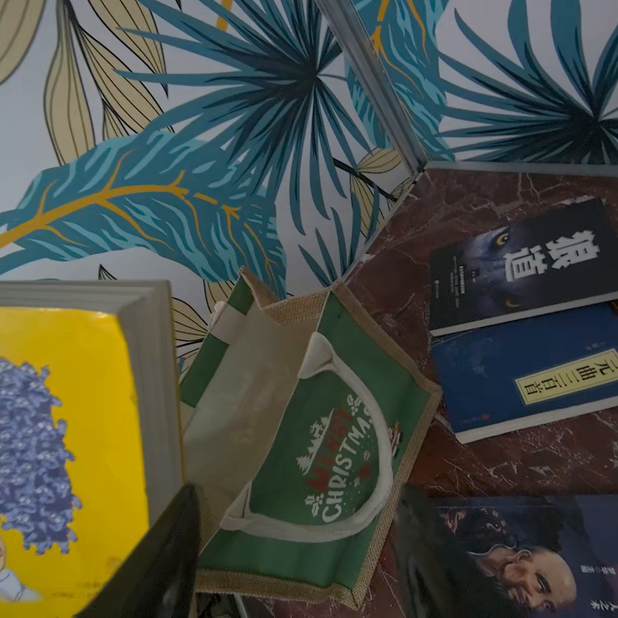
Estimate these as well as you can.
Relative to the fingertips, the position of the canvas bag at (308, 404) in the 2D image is higher.
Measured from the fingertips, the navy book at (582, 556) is 13 in away.
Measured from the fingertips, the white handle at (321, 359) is 8 in away.
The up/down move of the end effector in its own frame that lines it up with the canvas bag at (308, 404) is 5 in down.
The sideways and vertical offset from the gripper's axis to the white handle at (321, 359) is 1 in to the right and 3 in down.
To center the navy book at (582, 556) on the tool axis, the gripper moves 9 in to the right and 9 in down.
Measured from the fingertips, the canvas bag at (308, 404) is 8 in away.
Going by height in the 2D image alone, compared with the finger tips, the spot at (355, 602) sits lower.
